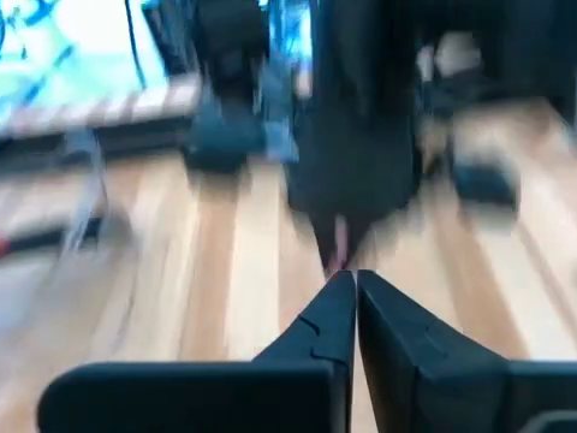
Judge whether the point at (x=203, y=206) lies more than 0.74 m away from the camera. Yes or no?
Answer: No
Where along the depth axis is the point at (x=178, y=196), counting from the camera?
Answer: 0.435 m
How far is the point at (x=149, y=140) from me, looking through this camera?
Answer: 0.498 m
